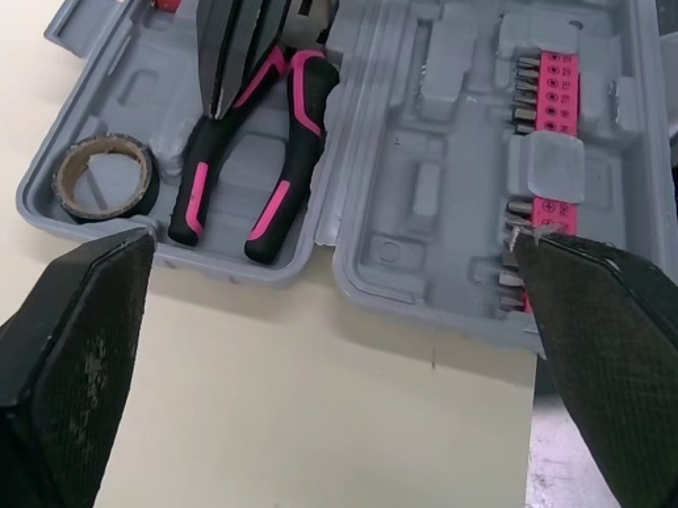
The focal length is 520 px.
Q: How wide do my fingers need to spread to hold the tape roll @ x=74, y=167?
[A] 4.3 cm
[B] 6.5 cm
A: [A]
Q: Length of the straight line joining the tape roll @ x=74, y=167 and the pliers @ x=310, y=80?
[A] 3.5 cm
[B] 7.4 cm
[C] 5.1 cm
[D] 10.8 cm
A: [D]
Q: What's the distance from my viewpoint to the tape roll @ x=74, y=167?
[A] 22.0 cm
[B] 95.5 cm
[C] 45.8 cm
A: [A]
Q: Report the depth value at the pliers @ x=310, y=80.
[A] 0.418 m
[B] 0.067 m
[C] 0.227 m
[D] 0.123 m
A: [C]
